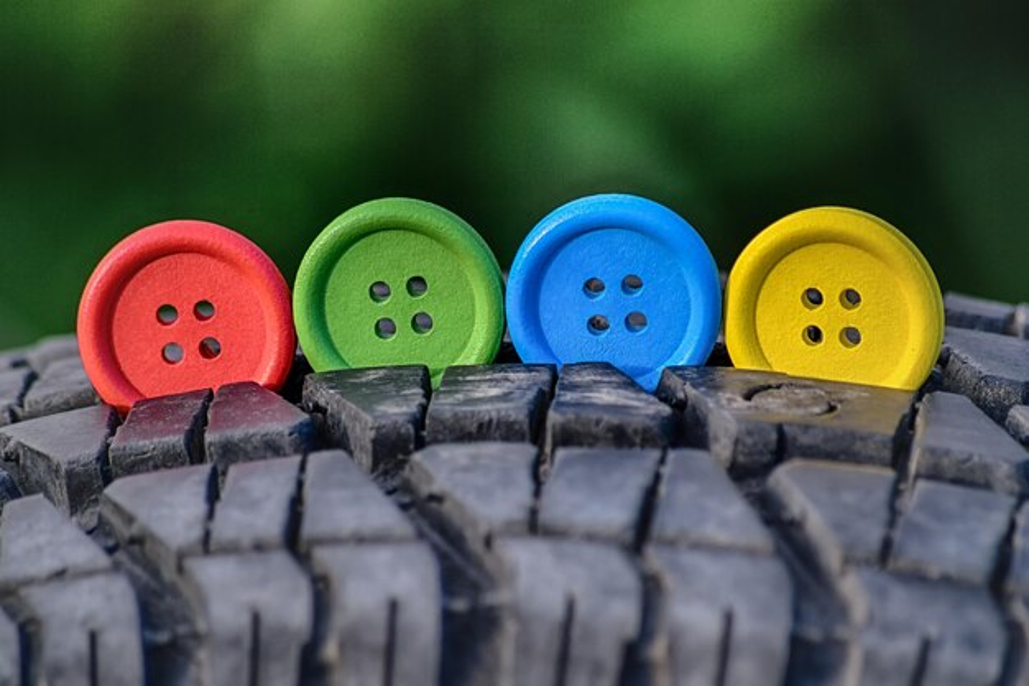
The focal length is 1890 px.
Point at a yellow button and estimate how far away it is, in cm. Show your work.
Pixel: (835, 301)
Endpoints: (729, 283), (942, 319)
Apparent size = sqrt((942 - 729)^2 + (319 - 283)^2) = 216 px
Real size ≈ 3.0 cm
Distance = focal length * real size / apparent size = 1890 * 3.0 / 216 = 26.2 cm
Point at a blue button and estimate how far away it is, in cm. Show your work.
Pixel: (615, 288)
Endpoints: (508, 278), (720, 298)
Apparent size = sqrt((720 - 508)^2 + (298 - 278)^2) = 213 px
Real size ≈ 3.0 cm
Distance = focal length * real size / apparent size = 1890 * 3.0 / 213 = 26.6 cm
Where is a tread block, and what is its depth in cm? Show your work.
Pixel: (783, 417)
Endpoints: (658, 393), (901, 426)
Apparent size = sqrt((901 - 658)^2 + (426 - 393)^2) = 245 px
Real size ≈ 3.1 cm
Distance = focal length * real size / apparent size = 1890 * 3.1 / 245 = 23.9 cm
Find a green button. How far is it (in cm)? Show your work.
Pixel: (398, 290)
Endpoints: (293, 292), (502, 290)
Apparent size = sqrt((502 - 293)^2 + (292 - 290)^2) = 209 px
Real size ≈ 3.0 cm
Distance = focal length * real size / apparent size = 1890 * 3.0 / 209 = 27.1 cm
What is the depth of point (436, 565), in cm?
21.7
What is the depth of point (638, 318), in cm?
27.5
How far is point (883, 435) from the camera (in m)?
0.233
